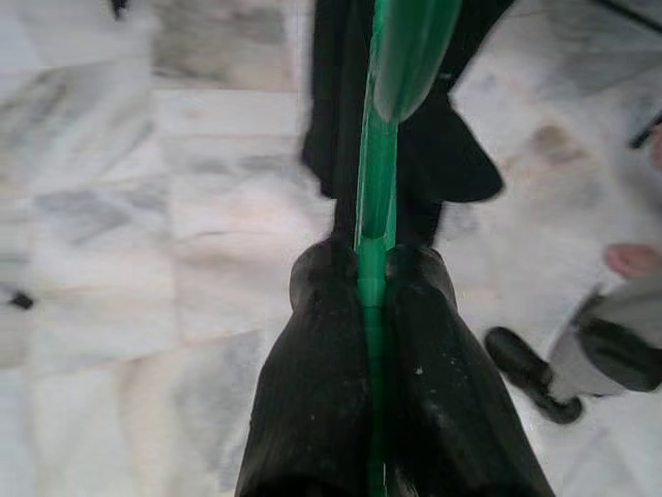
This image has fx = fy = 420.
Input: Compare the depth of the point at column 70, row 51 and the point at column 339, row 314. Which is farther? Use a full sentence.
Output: Comparing how far the point at column 70, row 51 and the point at column 339, row 314 are from the camera, the farther is the point at column 70, row 51.
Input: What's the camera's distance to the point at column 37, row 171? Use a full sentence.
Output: In camera coordinates, the point at column 37, row 171 has a depth of 83.4 centimetres.
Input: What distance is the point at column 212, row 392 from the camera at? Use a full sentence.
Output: Measured from the camera, the point at column 212, row 392 is 70.7 centimetres away.
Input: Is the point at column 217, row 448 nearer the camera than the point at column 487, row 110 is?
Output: yes
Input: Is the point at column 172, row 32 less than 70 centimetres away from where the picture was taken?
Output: no
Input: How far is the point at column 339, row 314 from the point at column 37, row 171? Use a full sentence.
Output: The Euclidean distance from the point at column 339, row 314 to the point at column 37, row 171 measures 98.4 centimetres.
